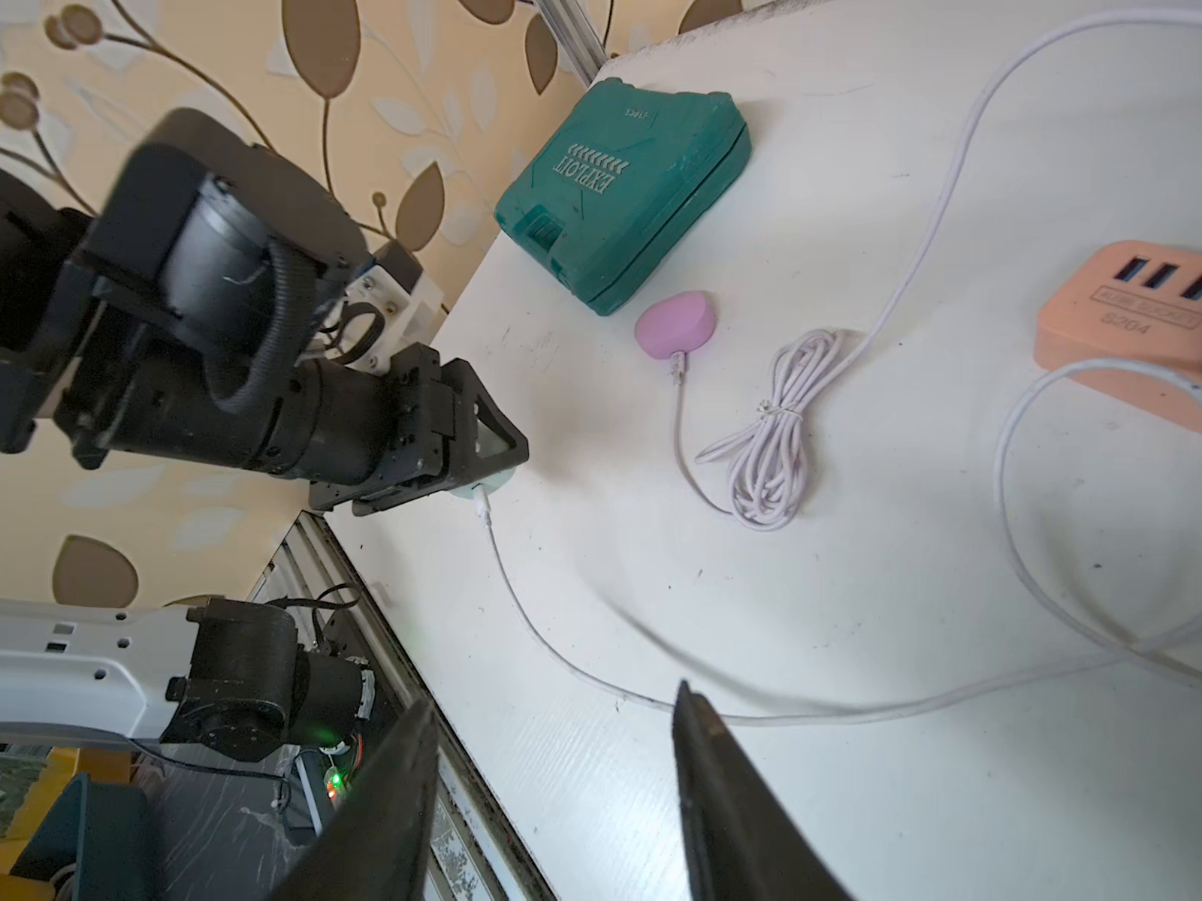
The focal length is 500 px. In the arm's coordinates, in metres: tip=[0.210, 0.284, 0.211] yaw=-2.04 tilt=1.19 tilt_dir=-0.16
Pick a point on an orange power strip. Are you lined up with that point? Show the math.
Orange power strip: pixel (1124, 302)
Where the gripper would land if lowered vertically: (825, 789)
Gap right in the picture ≈ 0.169 m
Gap up in the picture ≈ 0.152 m
Picture right, in the arm's axes = (cos(yaw), sin(yaw)) = (cos(-2.04), sin(-2.04)) = (-0.452, -0.892)
Picture up, in the arm's axes = (-sin(yaw), cos(yaw)) = (0.892, -0.452)
Move = gap right * picture right + gap up * picture up = 0.169 * (-0.452, -0.892) + 0.152 * (0.892, -0.452) = (0.059, -0.219) m
Target = tip + move = (0.210, 0.284) + (0.059, -0.219) = (0.269, 0.065) m
Distance to move = sqrt(0.059^2 + (-0.219)^2) = 0.227 m
Lined up (within 0.02 m)? 0.227 >= 0.02, so no
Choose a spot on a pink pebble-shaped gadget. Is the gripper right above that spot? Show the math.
Pink pebble-shaped gadget: pixel (679, 320)
Where the gripper would land if lowered vertically: (825, 789)
Gap right in the picture ≈ -0.016 m
Gap up in the picture ≈ 0.275 m
Picture right, in the arm's axes = (cos(yaw), sin(yaw)) = (cos(-2.04), sin(-2.04)) = (-0.452, -0.892)
Picture up, in the arm's axes = (-sin(yaw), cos(yaw)) = (0.892, -0.452)
Move = gap right * picture right + gap up * picture up = -0.016 * (-0.452, -0.892) + 0.275 * (0.892, -0.452) = (0.253, -0.110) m
Target = tip + move = (0.210, 0.284) + (0.253, -0.110) = (0.463, 0.174) m
Distance to move = sqrt(0.253^2 + (-0.110)^2) = 0.276 m
Lined up (within 0.02 m)? 0.276 >= 0.02, so no
